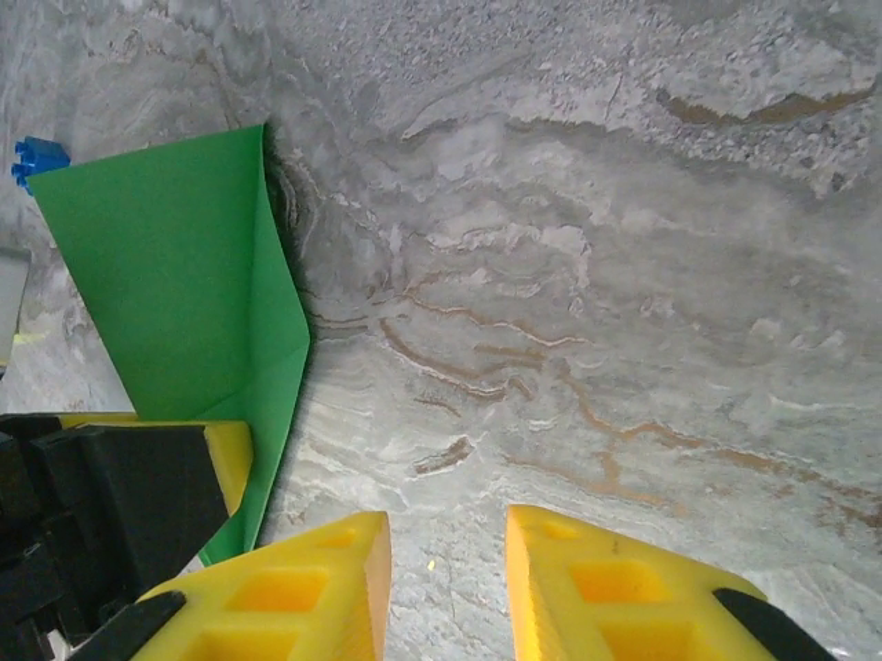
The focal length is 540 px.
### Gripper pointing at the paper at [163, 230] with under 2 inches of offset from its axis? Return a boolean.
False

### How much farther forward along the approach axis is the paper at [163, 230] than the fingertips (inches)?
Approximately 5.0 inches

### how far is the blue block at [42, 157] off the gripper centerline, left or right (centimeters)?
27.0 centimeters to the left

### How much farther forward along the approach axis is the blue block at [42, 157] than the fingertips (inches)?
Approximately 12.1 inches

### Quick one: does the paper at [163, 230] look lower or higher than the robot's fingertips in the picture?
Higher

